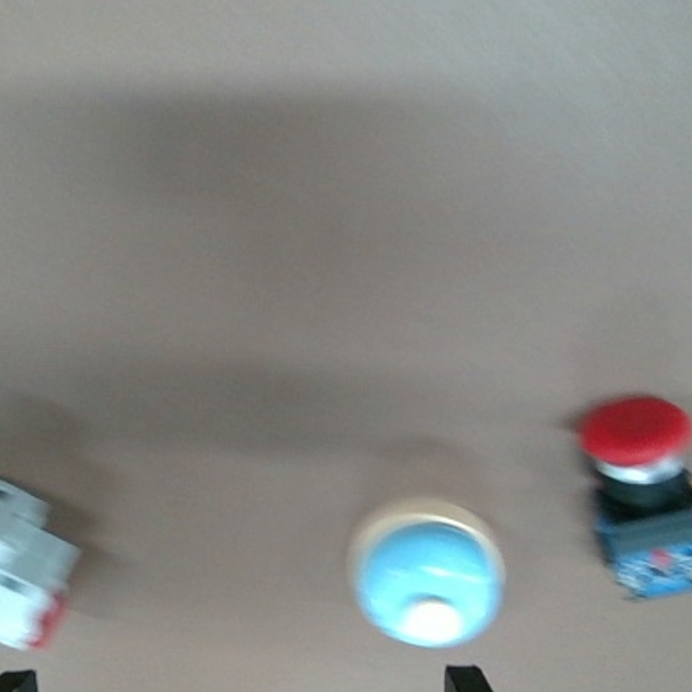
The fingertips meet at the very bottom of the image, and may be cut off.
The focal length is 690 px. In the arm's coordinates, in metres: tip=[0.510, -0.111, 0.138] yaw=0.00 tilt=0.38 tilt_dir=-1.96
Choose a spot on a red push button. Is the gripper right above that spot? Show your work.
Red push button: at (643, 490)
Spot straight below the gripper: (306, 421)
Gap right in the picture ≈ 0.129 m
Gap up in the picture ≈ -0.009 m
Picture right, in the arm's axes = (cos(yaw), sin(yaw)) = (cos(0.00), sin(0.00)) = (1.000, 0.000)
Picture up, in the arm's axes = (-sin(yaw), cos(yaw)) = (0.000, 1.000)
Move = gap right × picture right + gap up × picture up = 0.129 × (1.000, 0.000) + (-0.009) × (0.000, 1.000) = (0.129, -0.009) m
New position = tip + move = (0.510, -0.111) + (0.129, -0.009) = (0.639, -0.120) m
Length of the move = √(0.129² + (-0.009)²) = 0.129 m
Lined up (within 0.02 m)? 0.129 ≥ 0.02, so no
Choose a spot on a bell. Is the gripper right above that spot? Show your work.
Bell: at (426, 571)
Spot straight below the gripper: (306, 421)
Gap right in the picture ≈ 0.052 m
Gap up in the picture ≈ -0.050 m
Picture right, in the arm's axes = (cos(yaw), sin(yaw)) = (cos(0.00), sin(0.00)) = (1.000, 0.000)
Picture up, in the arm's axes = (-sin(yaw), cos(yaw)) = (0.000, 1.000)
Move = gap right × picture right + gap up × picture up = 0.052 × (1.000, 0.000) + (-0.050) × (0.000, 1.000) = (0.052, -0.050) m
New position = tip + move = (0.510, -0.111) + (0.052, -0.050) = (0.562, -0.161) m
Length of the move = √(0.052² + (-0.050)²) = 0.072 m
Lined up (within 0.02 m)? 0.072 ≥ 0.02, so no
